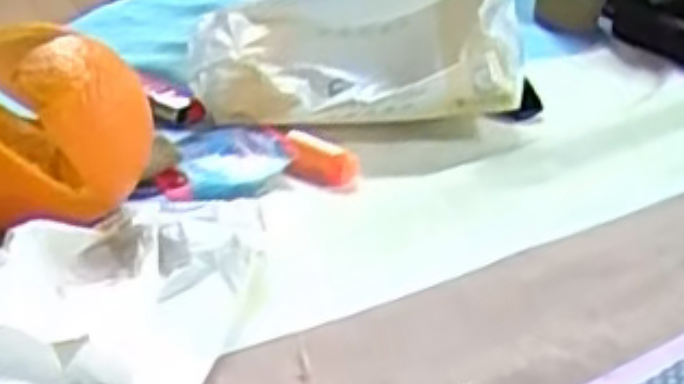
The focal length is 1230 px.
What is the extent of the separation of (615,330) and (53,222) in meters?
0.202

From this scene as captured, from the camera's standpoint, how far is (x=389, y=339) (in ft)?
1.384

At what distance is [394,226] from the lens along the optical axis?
486mm

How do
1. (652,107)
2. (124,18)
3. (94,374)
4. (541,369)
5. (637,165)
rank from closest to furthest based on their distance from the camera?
(94,374), (541,369), (637,165), (652,107), (124,18)

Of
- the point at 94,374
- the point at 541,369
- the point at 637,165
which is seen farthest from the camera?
the point at 637,165

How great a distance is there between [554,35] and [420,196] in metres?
0.233

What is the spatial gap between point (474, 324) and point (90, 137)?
15.3 centimetres

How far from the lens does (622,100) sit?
617 millimetres

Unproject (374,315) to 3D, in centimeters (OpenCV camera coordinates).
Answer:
(1.2, 4.4, 43.5)

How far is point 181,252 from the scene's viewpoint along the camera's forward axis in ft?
1.424

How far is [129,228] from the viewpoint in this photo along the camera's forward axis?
0.463m

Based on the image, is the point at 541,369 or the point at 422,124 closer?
the point at 541,369

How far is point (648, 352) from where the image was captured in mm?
424

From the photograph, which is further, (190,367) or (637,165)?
(637,165)

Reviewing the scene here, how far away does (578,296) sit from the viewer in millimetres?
453

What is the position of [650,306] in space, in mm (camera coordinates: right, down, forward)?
(114, 42, 452)

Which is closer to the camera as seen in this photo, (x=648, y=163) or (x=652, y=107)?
(x=648, y=163)

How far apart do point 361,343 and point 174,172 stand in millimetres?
139

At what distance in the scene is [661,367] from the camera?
41.7 cm

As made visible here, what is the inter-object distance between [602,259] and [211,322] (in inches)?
6.34

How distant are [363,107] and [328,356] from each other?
6.80 inches

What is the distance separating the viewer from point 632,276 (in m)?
0.465

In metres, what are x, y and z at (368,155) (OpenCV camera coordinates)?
(0.012, -0.016, 0.547)
